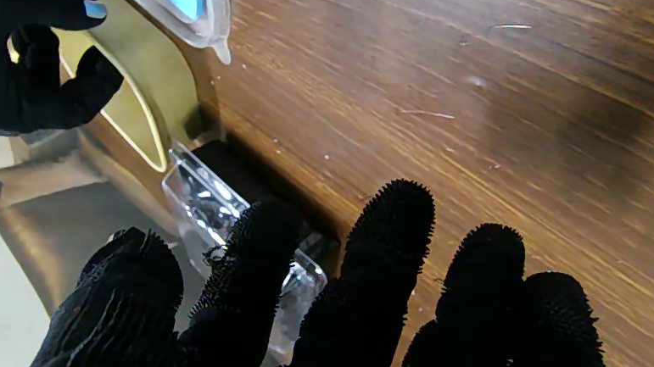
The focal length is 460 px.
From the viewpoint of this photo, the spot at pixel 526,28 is 5 inches away.
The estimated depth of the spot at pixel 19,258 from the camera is 25 inches.
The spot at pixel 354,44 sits 7 inches from the camera.
